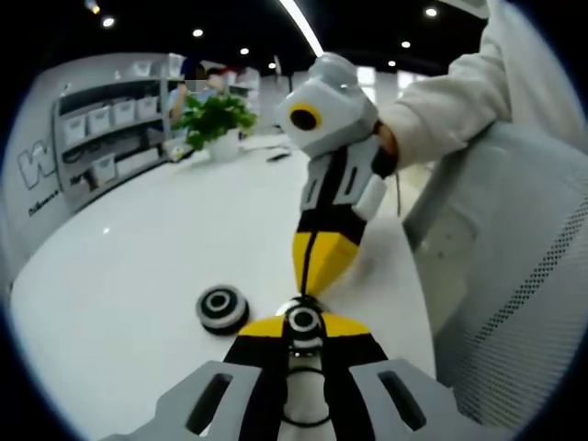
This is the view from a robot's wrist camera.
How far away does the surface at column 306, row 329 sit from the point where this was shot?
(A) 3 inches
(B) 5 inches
(B)

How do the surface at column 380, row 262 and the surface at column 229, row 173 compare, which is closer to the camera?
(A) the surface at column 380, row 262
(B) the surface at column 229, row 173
(A)

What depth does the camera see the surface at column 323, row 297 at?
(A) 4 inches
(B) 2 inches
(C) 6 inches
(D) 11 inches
(C)

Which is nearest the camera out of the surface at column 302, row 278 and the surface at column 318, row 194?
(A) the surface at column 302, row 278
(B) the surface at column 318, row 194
(A)

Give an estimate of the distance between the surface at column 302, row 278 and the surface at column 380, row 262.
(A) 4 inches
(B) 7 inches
(A)

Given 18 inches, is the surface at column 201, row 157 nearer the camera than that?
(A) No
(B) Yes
(A)

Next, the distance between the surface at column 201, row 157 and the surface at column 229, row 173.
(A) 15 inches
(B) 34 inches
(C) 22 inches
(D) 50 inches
(C)

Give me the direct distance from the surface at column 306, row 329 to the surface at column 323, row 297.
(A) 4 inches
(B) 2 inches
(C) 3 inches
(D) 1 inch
(B)

